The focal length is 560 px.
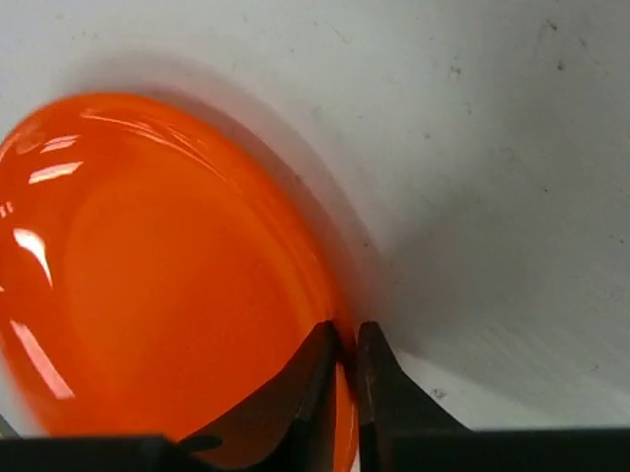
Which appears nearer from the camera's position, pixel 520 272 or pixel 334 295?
pixel 520 272

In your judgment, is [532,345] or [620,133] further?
[532,345]

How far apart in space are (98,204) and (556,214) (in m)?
0.138

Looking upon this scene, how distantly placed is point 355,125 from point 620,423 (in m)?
0.091

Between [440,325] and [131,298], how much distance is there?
0.348 ft

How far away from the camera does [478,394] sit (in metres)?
0.137

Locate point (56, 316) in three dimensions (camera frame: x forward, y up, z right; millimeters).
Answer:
(215, -30, -95)

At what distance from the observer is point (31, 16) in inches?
7.02

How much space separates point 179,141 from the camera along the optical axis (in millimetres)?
157

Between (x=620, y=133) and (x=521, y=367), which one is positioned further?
(x=521, y=367)

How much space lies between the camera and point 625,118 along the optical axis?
0.099 meters

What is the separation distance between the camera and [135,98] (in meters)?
0.164

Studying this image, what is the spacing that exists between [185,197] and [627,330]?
0.389 ft

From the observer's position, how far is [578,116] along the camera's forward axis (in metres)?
0.103

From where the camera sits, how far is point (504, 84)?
0.357 feet

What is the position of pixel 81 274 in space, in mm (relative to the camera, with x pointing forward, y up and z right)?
(200, -13, -80)

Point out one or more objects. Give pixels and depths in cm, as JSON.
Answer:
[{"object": "orange plate", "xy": [155, 272], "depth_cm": 18.0}]

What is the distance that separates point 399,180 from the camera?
12.9 cm
